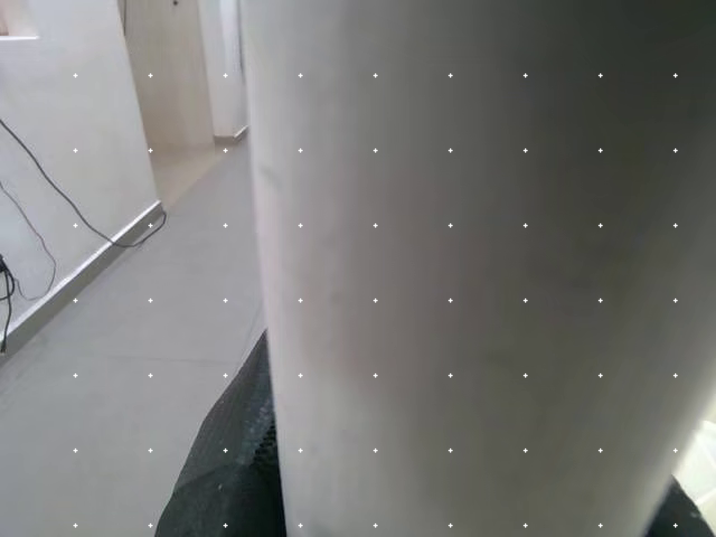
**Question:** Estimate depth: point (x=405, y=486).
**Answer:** 0.065m

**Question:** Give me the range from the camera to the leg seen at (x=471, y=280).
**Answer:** 0.053m

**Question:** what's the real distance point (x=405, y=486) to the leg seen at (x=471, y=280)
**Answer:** 0.033m

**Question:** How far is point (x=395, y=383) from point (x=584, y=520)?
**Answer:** 0.036m

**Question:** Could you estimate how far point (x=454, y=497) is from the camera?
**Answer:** 0.065m

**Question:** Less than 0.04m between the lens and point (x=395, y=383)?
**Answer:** No

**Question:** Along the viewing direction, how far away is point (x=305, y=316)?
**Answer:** 0.063m

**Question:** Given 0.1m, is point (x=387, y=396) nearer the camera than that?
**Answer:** Yes

